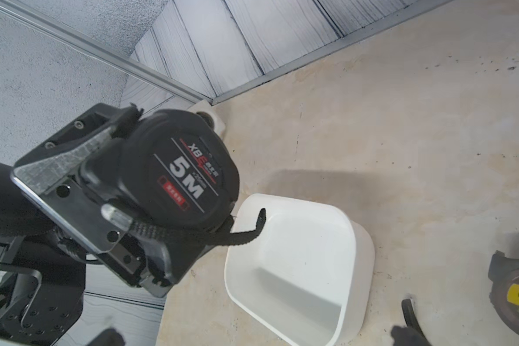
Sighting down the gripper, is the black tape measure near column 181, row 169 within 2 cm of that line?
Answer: No
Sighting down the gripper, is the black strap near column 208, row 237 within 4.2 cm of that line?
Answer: Yes
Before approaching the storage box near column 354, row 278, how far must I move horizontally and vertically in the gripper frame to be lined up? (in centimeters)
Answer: 10.2 right / 15.8 down
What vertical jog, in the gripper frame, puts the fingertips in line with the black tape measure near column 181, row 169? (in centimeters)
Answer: 2.4 up
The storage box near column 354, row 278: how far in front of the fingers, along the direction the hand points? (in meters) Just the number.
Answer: 0.176
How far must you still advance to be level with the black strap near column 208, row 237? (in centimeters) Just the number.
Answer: 5.1
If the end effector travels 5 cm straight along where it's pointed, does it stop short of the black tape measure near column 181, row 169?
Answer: Yes
